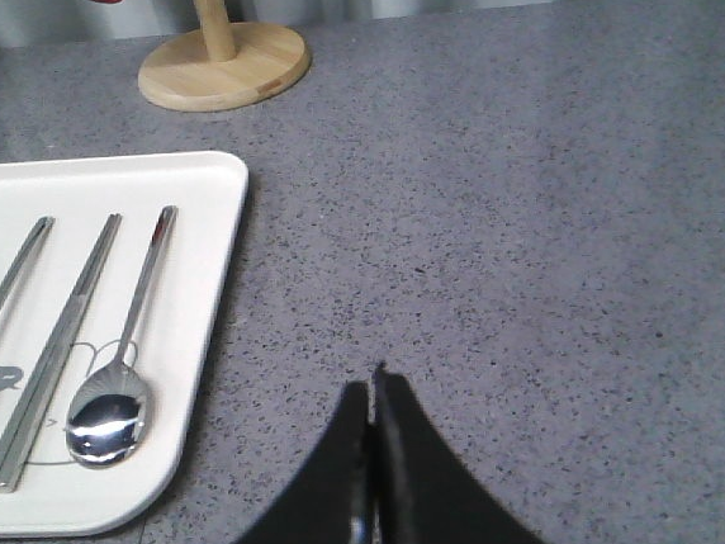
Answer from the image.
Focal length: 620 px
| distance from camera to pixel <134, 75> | 22.1 inches |
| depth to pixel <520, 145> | 17.1 inches |
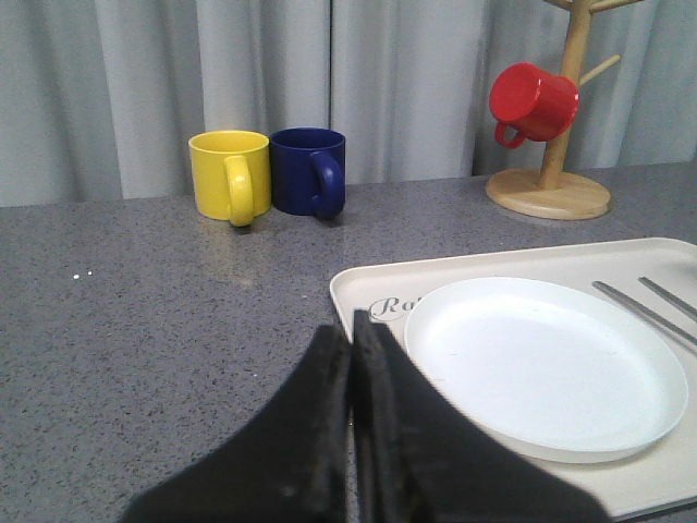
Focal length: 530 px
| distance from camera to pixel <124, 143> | 24.8 inches |
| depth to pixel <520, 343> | 16.1 inches |
